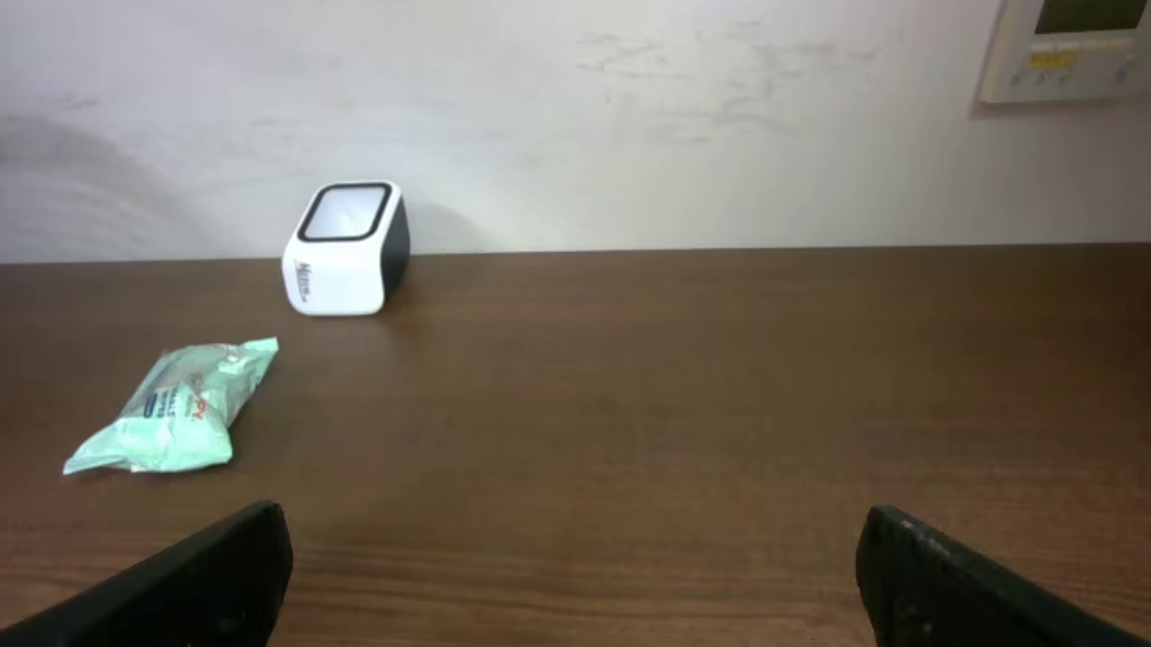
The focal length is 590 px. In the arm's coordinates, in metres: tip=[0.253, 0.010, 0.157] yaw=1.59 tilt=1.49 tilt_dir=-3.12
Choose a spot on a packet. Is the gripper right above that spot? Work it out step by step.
Packet: at (166, 437)
Going straight down, the gripper lands: below the picture
Error right in the picture ≈ -0.249 m
Error up in the picture ≈ 0.199 m
Picture right, in the arm's axes = (cos(yaw), sin(yaw)) = (cos(1.59), sin(1.59)) = (-0.019, 1.000)
Picture up, in the arm's axes = (-sin(yaw), cos(yaw)) = (-1.000, -0.019)
Move = error right · picture right + error up · picture up = -0.249 · (-0.019, 1.000) + 0.199 · (-1.000, -0.019) = (-0.194, -0.253) m
New position = tip + move = (0.253, 0.010) + (-0.194, -0.253) = (0.059, -0.243) m
Distance to move = √((-0.194)² + (-0.253)²) = 0.319 m
Lined up (within 0.02 m)? 0.319 ≥ 0.02, so no
